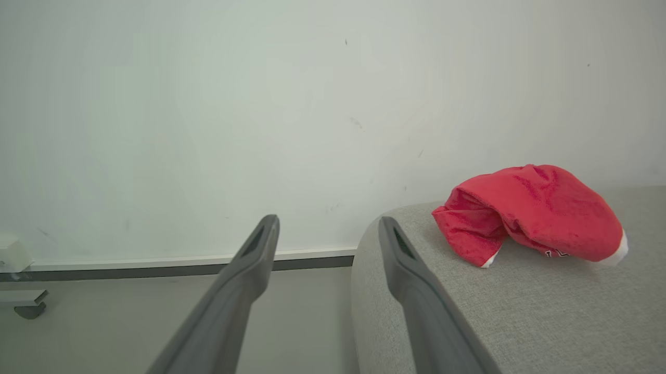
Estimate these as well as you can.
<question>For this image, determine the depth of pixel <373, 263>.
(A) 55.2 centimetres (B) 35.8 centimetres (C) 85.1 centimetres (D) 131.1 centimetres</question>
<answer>(B) 35.8 centimetres</answer>
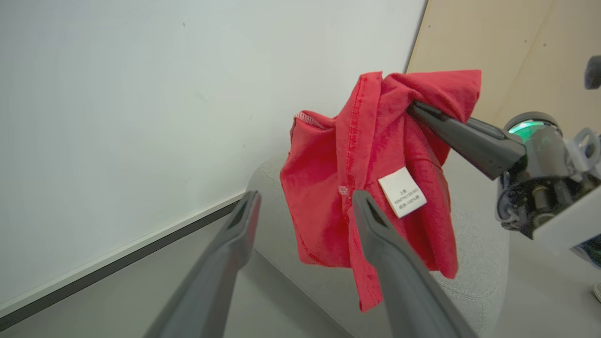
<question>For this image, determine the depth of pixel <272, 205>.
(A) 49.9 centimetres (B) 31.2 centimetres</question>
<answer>(A) 49.9 centimetres</answer>
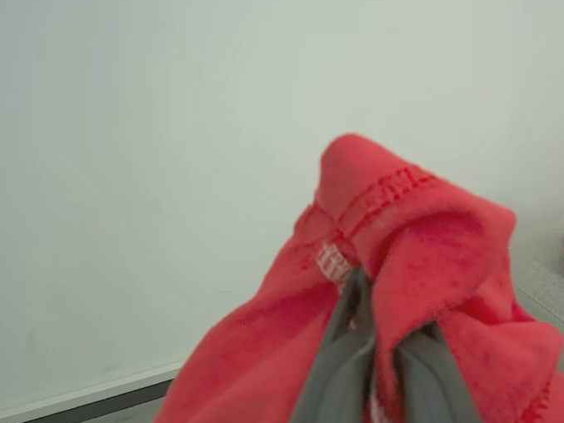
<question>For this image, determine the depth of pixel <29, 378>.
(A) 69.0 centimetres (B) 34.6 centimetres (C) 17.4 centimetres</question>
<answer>(A) 69.0 centimetres</answer>
